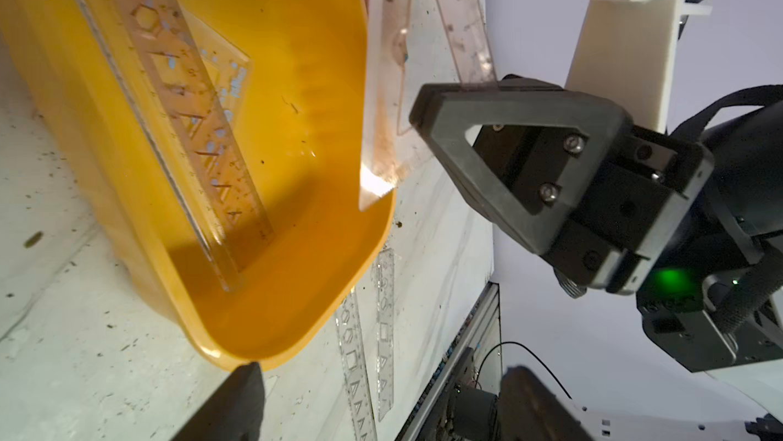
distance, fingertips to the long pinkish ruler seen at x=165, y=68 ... 17.6 cm.
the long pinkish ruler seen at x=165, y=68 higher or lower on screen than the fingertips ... Higher.
